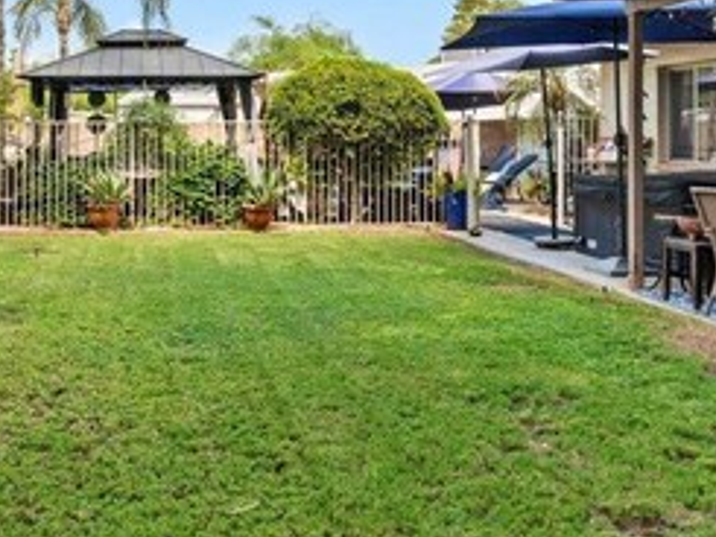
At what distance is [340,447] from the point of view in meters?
4.10

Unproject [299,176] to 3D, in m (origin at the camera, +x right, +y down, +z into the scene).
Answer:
(-0.85, -1.31, 13.44)

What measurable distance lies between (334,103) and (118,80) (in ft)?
10.6

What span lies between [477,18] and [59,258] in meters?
4.93

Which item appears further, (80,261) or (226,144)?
(226,144)

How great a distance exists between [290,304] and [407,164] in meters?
6.85

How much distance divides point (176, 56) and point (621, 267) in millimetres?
7434

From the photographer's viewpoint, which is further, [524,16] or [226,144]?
[226,144]

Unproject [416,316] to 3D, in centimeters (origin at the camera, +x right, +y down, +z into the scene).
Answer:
(37, 32, 695)

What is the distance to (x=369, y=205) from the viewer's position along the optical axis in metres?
13.8

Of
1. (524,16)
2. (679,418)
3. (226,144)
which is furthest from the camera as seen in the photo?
(226,144)

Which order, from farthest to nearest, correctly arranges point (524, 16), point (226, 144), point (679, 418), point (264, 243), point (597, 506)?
1. point (226, 144)
2. point (264, 243)
3. point (524, 16)
4. point (679, 418)
5. point (597, 506)

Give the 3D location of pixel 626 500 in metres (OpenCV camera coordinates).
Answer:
(0.92, 0.81, 3.76)

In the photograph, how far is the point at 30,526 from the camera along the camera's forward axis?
3.17 meters

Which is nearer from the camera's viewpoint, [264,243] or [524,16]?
[524,16]

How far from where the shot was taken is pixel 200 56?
14.2m

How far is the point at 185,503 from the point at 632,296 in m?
5.85

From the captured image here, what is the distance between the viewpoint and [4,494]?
3.41 m

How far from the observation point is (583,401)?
5025 mm

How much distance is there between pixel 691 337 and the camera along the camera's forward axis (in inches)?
270

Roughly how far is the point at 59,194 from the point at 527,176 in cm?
940

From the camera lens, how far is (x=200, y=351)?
5700mm

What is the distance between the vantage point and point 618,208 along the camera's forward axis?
404 inches
